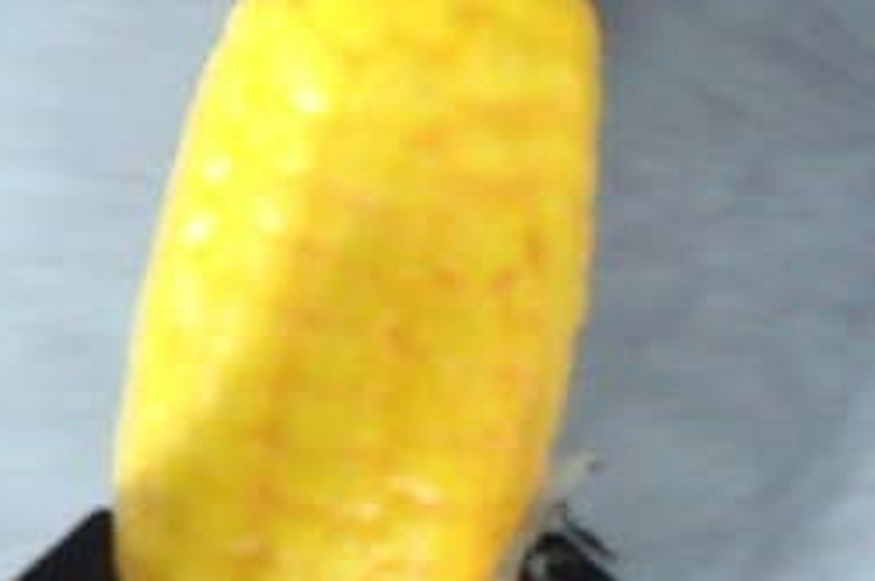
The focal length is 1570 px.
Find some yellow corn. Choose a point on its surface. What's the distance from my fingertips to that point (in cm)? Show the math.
Where the fingertips would meet: pixel (313, 551), depth ≈ 13.4 cm
Yellow corn: pixel (362, 306), depth ≈ 10.7 cm
Forward = object depth − fingertip depth = 10.7 − 13.4 = -2.7 cm
Right of the fingertips ≈ 0.3 cm
Down from the fingertips ≈ -2.2 cm
Distance = √(forward² + right² + down²) = √((-2.7)² + 0.3² + (-2.2)²) = 3.5 cm
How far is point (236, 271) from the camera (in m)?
0.108
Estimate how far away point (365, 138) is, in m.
0.106
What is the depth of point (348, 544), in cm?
10.9
